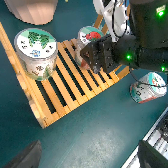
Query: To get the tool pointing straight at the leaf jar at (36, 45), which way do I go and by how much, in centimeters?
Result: left by 10.9, up by 6.0
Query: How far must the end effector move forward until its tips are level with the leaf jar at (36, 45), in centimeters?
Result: 15.9
